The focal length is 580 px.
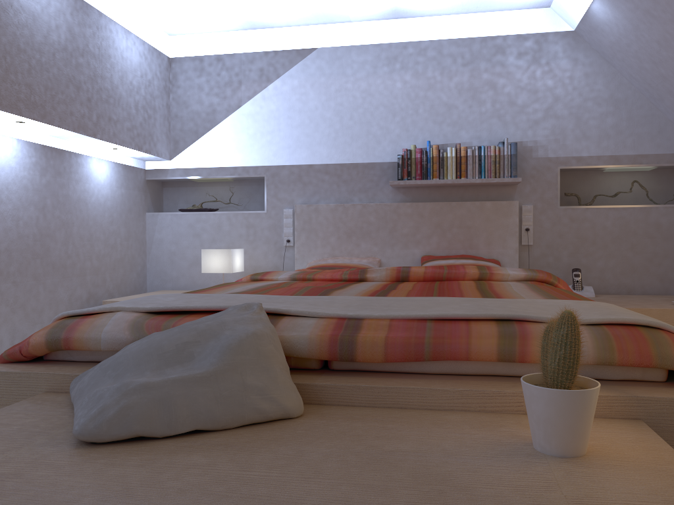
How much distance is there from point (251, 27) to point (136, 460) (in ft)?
13.4

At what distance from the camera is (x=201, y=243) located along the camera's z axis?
471 centimetres

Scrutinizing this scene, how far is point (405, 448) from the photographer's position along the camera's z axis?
3.71ft

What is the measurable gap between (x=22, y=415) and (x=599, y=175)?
13.8 feet

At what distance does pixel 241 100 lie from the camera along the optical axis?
4.62 m

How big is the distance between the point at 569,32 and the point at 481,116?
832mm

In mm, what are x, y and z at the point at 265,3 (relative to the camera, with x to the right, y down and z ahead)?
(-501, -1746, 4092)

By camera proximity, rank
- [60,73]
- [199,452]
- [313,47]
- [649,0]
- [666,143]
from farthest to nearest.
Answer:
[313,47] → [666,143] → [60,73] → [649,0] → [199,452]

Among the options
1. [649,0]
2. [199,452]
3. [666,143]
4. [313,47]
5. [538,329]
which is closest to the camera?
[199,452]

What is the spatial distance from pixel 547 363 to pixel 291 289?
1.50m

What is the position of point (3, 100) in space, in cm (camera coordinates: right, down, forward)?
(-168, -77, 294)

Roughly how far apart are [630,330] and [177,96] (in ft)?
13.4

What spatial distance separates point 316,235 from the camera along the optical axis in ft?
14.5

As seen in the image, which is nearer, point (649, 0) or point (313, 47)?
point (649, 0)

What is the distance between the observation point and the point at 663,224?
4.08 metres

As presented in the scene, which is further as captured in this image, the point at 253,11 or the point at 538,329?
the point at 253,11

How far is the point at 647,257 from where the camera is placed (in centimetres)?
410

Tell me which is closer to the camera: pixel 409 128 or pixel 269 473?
pixel 269 473

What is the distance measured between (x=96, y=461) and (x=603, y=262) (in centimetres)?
388

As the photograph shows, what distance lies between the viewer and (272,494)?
928mm

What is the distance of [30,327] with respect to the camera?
11.3 ft

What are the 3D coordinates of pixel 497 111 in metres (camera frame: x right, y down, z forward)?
(1.17, -1.03, 4.27)

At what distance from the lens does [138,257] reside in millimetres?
4667
